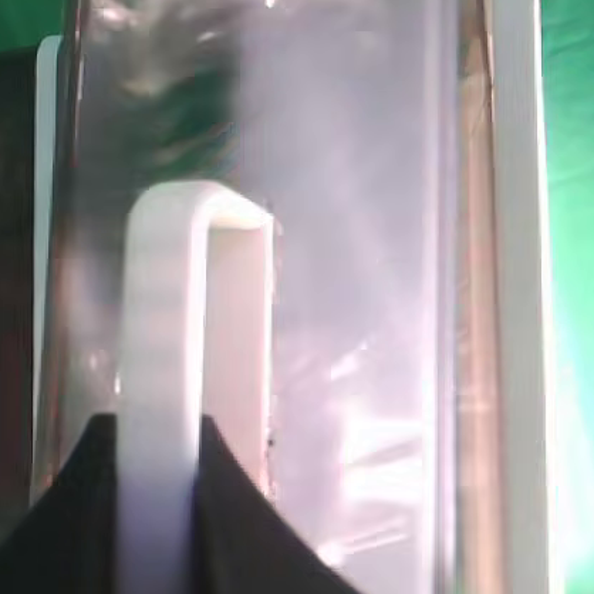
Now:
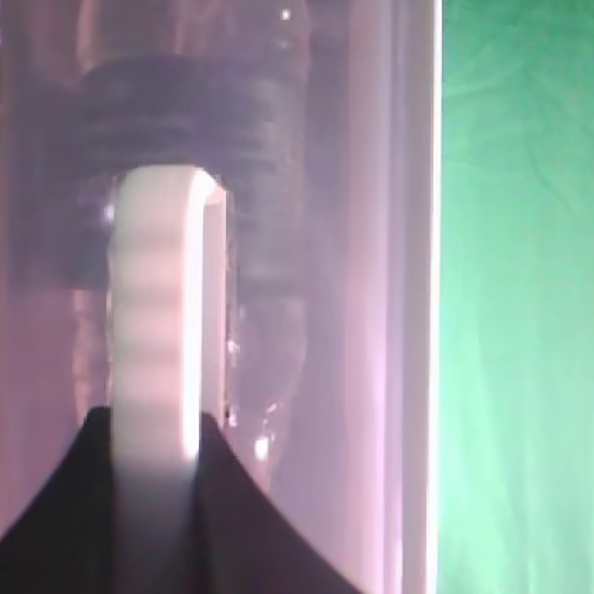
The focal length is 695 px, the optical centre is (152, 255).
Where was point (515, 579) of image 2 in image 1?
out of view
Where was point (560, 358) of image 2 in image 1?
out of view
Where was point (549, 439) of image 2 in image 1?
out of view
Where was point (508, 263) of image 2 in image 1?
out of view
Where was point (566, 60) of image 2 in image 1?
out of view
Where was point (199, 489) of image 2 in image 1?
on the gripper
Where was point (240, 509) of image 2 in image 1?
on the gripper
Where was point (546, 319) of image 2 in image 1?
out of view
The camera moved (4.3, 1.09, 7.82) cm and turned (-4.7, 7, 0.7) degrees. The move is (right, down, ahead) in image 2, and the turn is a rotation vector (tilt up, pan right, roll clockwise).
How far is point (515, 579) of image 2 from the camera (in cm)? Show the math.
Same point in image 1: out of view, so can't triangulate
Depth ≈ 39.7 cm
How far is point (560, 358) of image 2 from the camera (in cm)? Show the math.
Same point in image 1: out of view, so can't triangulate
Depth ≈ 38.4 cm
